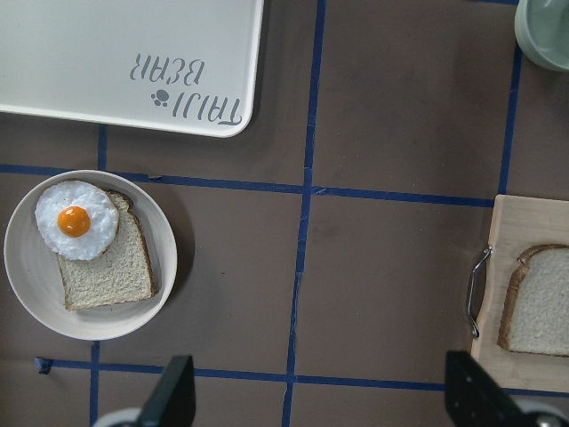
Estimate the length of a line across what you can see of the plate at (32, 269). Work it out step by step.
Physical size ≈ 19.7 cm
Opposite edges: (90, 171), (90, 339)
Size in the image = 339 - 171 = 168 px
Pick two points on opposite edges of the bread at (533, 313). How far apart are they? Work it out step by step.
Physical size ≈ 12.8 cm
Opposite edges: (533, 246), (533, 352)
Size in the image = 352 - 246 = 106 px
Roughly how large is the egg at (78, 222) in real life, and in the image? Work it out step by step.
Physical size ≈ 9.0 cm
Opposite edges: (54, 186), (99, 253)
Size in the image = √((99 - 54)² + (253 - 186)²) = 81 px
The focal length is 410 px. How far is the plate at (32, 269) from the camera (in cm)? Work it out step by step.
Depth = focal length · physical size / size in the image = 410 · 19.7 / 168 = 48.1 cm
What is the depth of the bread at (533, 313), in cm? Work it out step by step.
Depth = focal length · physical size / size in the image = 410 · 12.8 / 106 = 49.5 cm
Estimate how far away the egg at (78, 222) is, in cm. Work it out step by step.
Depth = focal length · physical size / size in the image = 410 · 9.0 / 81 = 45.6 cm
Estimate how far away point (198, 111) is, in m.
0.479
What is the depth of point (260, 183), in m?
0.491
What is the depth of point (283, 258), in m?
0.501
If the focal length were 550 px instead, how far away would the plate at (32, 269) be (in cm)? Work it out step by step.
Depth = focal length · physical size / size in the image = 550 · 19.7 / 168 = 64.5 cm
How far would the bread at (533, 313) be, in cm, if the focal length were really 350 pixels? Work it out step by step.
Depth = focal length · physical size / size in the image = 350 · 12.8 / 106 = 42.3 cm
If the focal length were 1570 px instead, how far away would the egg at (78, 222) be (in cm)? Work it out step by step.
Depth = focal length · physical size / size in the image = 1570 · 9.0 / 81 = 174.4 cm
